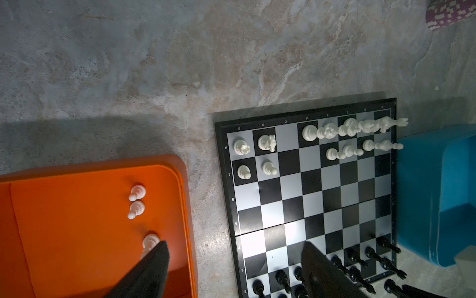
Operator: Pick whichever of the orange tray seen at (72, 240) and the small white plastic pawn seen at (137, 191) is closer to the fingertips.
Robot: the small white plastic pawn
Operator: Estimate depth: the black-and-grey checkered chessboard seen at (326, 203). No need to be exact. Don't use digits.
Robot: twenty-five centimetres
Operator: Is the gripper currently to the right of the black-and-grey checkered chessboard seen at (326, 203), so that it must move left? Write 1 for yes and 0 for no.
Robot: 0
